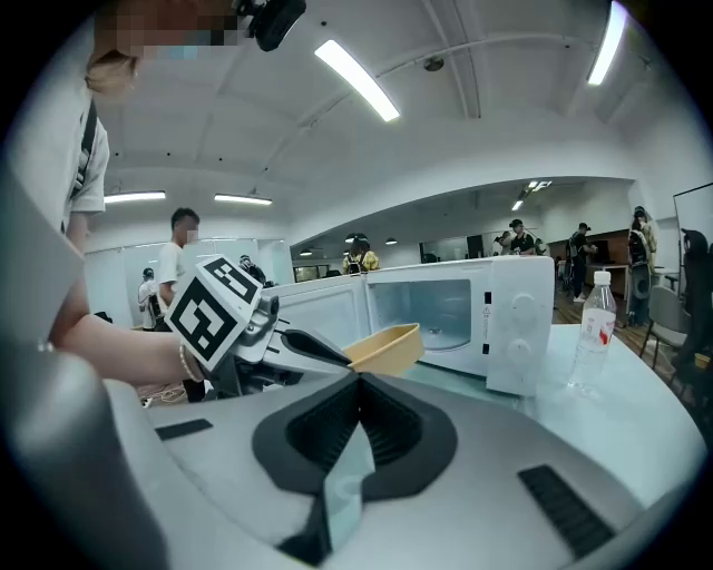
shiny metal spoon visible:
No
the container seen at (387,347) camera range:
0.7 feet
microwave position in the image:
(467,312)
